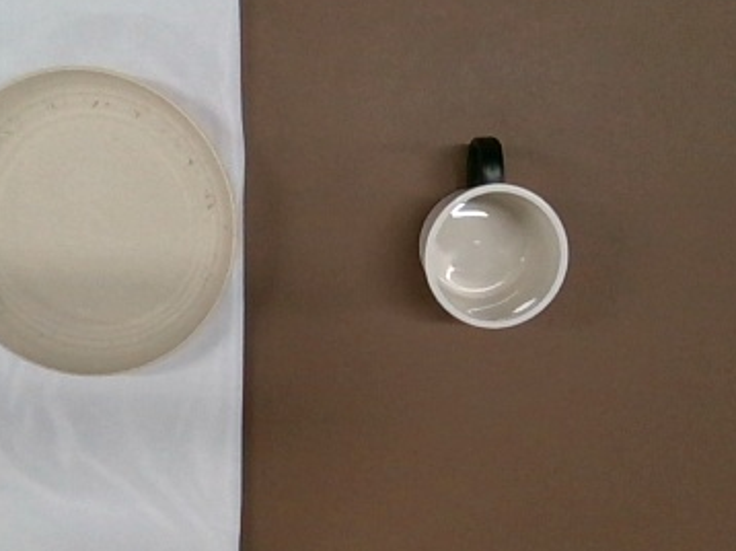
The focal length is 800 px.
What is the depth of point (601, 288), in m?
0.618
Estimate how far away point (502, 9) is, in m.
0.576
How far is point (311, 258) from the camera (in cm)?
61.8
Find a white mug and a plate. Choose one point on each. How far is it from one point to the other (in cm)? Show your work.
White mug: at (492, 241), depth: about 60.6 cm
Plate: at (81, 200), depth: about 60.2 cm
Offset in the image plane: about 31.3 cm
Depth offset = 60.6 - 60.2 = 0.4 cm
Distance = sqrt(offset in the image plane^2 + depth offset^2) = sqrt(31.3^2 + 0.4^2) = 31.3 cm
